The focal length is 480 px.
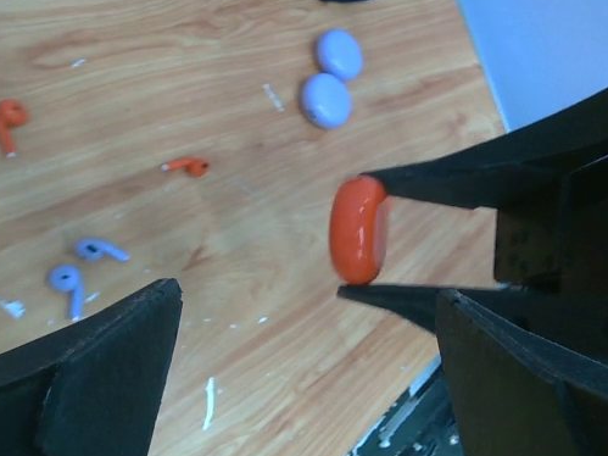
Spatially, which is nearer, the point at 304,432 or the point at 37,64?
the point at 37,64

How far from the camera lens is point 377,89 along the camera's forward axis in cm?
50.0

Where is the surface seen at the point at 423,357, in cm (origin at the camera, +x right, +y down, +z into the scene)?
(11.9, 12.9, 47.1)

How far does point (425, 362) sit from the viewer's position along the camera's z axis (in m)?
0.47

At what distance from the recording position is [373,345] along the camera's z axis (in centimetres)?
43.1

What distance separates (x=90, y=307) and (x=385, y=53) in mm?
399

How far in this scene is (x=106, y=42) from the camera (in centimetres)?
32.4

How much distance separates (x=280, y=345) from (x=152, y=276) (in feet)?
0.38

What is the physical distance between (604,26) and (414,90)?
0.988 ft

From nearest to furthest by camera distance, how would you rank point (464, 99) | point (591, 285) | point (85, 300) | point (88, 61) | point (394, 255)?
point (591, 285), point (85, 300), point (88, 61), point (394, 255), point (464, 99)

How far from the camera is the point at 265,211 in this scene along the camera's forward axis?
0.38 meters

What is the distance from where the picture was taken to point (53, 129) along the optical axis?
293 mm

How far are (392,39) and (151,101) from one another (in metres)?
0.31

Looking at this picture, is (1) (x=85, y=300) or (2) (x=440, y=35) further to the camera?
(2) (x=440, y=35)

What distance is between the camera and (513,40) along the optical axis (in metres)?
0.70

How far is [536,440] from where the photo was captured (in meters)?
0.08

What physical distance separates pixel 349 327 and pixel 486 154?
250 millimetres

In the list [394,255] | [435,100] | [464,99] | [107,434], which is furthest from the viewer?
[464,99]

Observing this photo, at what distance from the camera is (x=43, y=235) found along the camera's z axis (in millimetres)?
279

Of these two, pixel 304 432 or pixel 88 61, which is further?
pixel 304 432

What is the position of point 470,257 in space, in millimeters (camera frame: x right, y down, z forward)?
(195, 35, 554)

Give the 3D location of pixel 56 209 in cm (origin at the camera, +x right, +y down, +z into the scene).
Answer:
(-14.9, -1.1, 28.6)

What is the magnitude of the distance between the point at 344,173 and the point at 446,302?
32.0 centimetres
